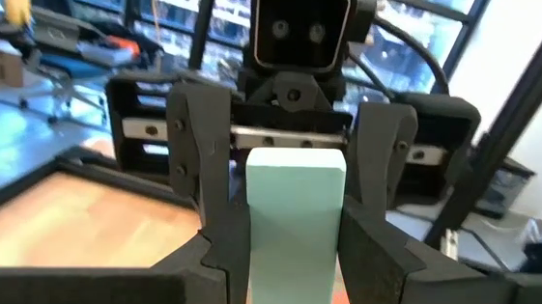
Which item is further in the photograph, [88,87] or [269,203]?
[88,87]

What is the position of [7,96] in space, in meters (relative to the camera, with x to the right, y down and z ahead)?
(-2.286, -0.486, 2.660)

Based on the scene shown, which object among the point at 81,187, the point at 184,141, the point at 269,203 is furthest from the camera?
the point at 81,187

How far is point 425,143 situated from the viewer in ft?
0.559

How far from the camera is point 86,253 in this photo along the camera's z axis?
43.7 cm

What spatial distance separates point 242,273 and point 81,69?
2949 millimetres

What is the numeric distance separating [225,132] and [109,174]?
54.1cm

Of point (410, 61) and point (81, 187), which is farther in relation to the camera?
point (410, 61)

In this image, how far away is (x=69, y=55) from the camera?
167.0cm

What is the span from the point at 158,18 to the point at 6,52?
136.9 cm

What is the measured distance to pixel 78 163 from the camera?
59.6 cm

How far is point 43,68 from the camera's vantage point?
250.2 centimetres

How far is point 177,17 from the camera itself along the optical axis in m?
3.122

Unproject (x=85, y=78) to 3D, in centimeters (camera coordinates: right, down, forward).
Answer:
(-155.6, -61.6, 259.2)

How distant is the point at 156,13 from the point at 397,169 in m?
3.489

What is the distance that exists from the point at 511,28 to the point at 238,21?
2.332 meters

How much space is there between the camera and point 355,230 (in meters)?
0.084

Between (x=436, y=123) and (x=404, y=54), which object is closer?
(x=436, y=123)

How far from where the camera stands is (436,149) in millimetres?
170

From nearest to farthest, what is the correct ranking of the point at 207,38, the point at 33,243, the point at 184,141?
the point at 184,141 → the point at 33,243 → the point at 207,38

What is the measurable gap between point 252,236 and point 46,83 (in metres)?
3.513

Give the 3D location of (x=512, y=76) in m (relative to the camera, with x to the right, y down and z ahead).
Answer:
(1.910, -0.596, 2.470)

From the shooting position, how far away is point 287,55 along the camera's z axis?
169mm
